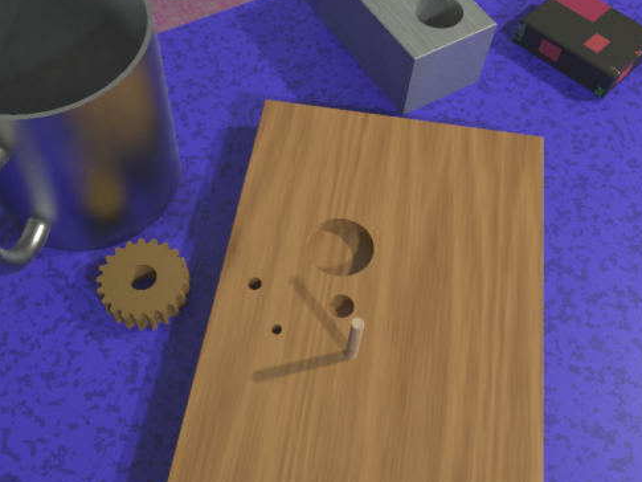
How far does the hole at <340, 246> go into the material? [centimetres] 0.7 cm.
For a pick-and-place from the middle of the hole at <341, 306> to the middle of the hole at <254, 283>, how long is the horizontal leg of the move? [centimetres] 3.6 cm.
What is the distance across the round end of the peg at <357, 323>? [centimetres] 0.4 cm.
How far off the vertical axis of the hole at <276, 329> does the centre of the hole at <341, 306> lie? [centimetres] 2.8 cm.
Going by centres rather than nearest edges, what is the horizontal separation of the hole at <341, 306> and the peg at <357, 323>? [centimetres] 2.1 cm.
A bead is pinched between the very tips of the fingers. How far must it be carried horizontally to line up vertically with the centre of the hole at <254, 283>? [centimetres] 12.1 cm.
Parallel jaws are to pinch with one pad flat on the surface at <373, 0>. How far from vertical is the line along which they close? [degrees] 1 degree.
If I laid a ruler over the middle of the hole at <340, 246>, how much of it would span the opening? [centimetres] 2.9 cm.
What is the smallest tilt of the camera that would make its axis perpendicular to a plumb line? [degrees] 58 degrees.
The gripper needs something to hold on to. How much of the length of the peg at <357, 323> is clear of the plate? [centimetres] 2.8 cm.
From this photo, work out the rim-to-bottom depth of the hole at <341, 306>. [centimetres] 0.5 cm.
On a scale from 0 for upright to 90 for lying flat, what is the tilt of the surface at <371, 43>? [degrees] 0 degrees.
